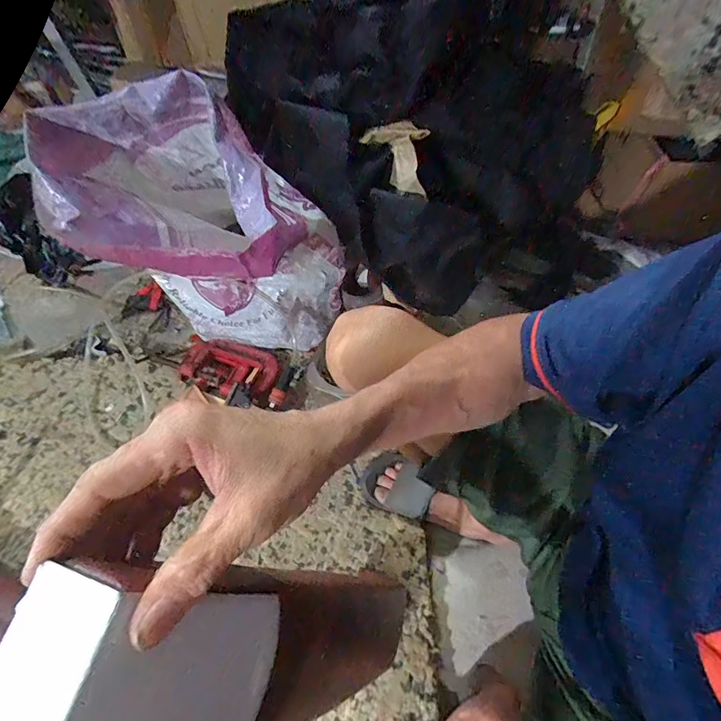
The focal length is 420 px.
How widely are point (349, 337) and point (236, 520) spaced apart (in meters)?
0.231

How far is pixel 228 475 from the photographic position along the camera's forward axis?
0.200m

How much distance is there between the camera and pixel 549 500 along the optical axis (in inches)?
17.58

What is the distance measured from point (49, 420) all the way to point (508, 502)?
878mm

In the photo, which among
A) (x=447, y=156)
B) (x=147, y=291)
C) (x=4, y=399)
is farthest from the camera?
(x=147, y=291)

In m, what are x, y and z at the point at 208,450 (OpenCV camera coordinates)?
(-0.072, 0.043, 0.200)

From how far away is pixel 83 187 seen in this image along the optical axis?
541 millimetres

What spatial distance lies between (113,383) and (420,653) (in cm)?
76.1

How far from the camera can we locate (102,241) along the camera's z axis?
0.509 metres

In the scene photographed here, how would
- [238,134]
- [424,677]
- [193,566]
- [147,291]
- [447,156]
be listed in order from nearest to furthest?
[193,566]
[238,134]
[424,677]
[447,156]
[147,291]

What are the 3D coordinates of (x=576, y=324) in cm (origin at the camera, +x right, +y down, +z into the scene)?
(15.9, -2.7, 30.9)

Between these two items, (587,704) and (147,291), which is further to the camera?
(147,291)

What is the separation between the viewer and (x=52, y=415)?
33.33 inches

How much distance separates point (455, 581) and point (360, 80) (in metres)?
0.864

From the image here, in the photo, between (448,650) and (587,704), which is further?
(448,650)

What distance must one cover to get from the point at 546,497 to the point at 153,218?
1.993 feet

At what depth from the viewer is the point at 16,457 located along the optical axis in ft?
2.671

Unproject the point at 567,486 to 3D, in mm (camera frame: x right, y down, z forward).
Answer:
(211, 128, 426)

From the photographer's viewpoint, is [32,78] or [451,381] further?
[32,78]

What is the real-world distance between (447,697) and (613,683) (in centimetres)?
34.2

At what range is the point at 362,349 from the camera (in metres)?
0.389

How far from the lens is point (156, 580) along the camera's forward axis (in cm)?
16.8

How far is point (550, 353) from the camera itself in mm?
328
